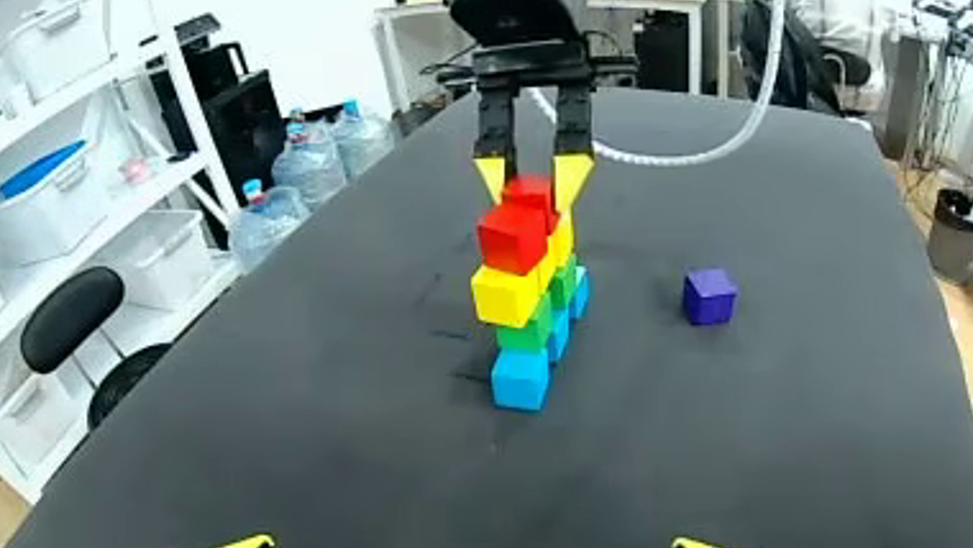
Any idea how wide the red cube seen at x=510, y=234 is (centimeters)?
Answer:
4.0 centimeters
